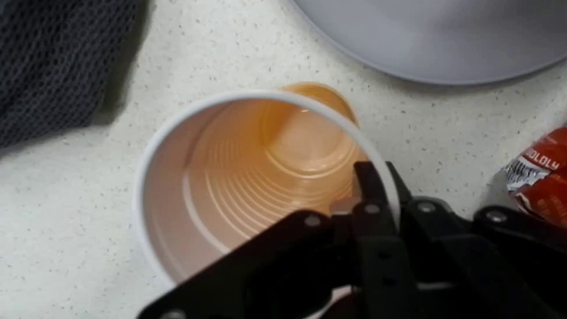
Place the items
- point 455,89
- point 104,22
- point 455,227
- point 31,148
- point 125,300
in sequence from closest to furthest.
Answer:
point 455,227 → point 104,22 → point 455,89 → point 31,148 → point 125,300

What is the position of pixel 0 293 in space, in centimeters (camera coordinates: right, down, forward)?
(-24.4, 11.6, 38.0)

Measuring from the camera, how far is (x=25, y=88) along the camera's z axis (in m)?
0.261

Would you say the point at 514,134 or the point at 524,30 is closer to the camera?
the point at 524,30

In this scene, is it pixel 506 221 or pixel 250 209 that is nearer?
pixel 506 221

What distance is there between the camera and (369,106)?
0.959ft

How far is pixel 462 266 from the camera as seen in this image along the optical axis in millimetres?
91

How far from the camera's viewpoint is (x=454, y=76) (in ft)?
0.892

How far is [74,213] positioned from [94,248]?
0.033 metres

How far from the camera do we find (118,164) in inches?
12.84

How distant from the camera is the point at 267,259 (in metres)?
0.104

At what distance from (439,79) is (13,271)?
1.226 ft

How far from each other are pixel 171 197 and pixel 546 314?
14.6 cm

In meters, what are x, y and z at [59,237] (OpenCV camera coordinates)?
(-0.182, 0.063, 0.354)

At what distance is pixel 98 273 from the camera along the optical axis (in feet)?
1.192

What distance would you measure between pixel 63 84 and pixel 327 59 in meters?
0.167

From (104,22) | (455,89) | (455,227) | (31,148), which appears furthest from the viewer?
(31,148)

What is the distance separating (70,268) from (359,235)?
331 mm

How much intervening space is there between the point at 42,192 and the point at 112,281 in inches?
3.61

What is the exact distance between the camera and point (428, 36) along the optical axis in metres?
0.269

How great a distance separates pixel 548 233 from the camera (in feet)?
0.364

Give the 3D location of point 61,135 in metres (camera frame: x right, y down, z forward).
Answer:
(-0.165, -0.018, 0.322)

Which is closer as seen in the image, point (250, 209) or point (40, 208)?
point (250, 209)
